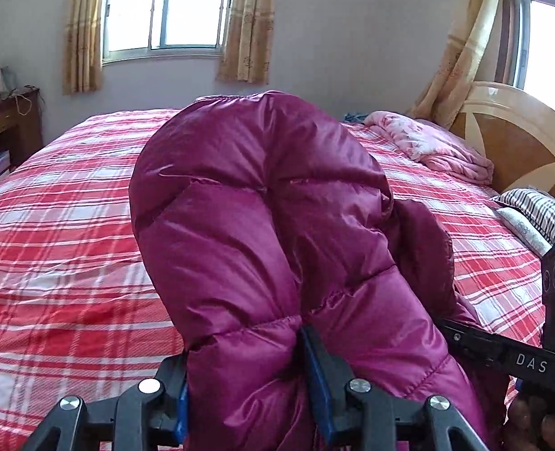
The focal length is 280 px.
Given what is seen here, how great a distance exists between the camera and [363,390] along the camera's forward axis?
71 mm

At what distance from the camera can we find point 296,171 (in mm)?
139

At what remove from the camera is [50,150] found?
62.6 cm

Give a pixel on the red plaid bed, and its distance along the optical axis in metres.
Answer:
(24,266), 0.243 metres

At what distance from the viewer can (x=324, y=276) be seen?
0.13 m

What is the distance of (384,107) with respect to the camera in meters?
2.16

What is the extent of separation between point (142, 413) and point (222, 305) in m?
0.05

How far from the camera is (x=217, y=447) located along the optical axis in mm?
72

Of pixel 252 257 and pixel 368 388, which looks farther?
pixel 252 257

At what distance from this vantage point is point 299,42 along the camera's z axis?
5.781 ft

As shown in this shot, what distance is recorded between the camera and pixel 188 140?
0.12 m

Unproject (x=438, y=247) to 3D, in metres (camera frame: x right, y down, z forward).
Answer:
(0.139, 0.015, 0.208)

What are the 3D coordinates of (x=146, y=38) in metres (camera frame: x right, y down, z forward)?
(-0.921, -1.454, 1.560)

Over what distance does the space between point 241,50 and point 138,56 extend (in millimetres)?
757

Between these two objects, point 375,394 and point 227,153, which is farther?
point 227,153

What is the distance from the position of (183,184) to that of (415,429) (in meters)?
0.12

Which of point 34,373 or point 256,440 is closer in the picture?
point 256,440

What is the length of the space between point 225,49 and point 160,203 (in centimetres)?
200.1
